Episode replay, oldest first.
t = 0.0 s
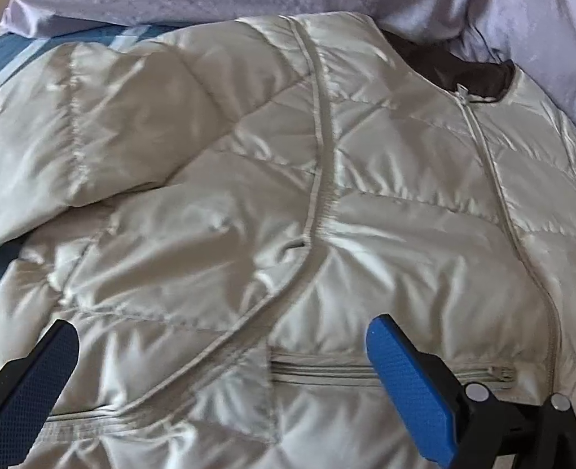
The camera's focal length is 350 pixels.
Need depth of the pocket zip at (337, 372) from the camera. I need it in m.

about 0.122 meters

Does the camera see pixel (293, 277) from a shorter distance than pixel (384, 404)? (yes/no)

no

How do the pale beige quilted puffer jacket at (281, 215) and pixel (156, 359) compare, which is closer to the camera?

pixel (156, 359)

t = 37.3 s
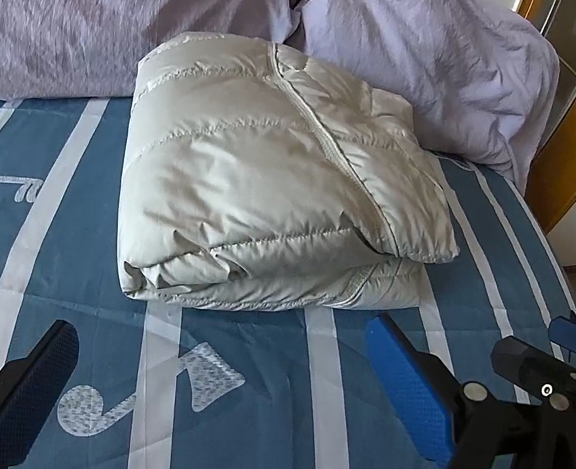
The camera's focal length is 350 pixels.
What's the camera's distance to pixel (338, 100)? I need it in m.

about 0.287 meters

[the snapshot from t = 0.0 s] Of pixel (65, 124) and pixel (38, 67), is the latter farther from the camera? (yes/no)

yes

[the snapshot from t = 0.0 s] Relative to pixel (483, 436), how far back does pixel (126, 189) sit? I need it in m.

about 0.097 meters

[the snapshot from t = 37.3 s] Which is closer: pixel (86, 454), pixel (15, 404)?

pixel (15, 404)

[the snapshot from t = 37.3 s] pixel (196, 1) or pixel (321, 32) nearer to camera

pixel (196, 1)

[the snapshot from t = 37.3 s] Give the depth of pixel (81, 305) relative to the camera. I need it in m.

about 0.217 meters

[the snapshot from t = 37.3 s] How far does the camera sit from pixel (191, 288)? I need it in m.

about 0.222 meters

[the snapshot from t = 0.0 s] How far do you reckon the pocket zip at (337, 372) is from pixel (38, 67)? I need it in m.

about 0.276 meters

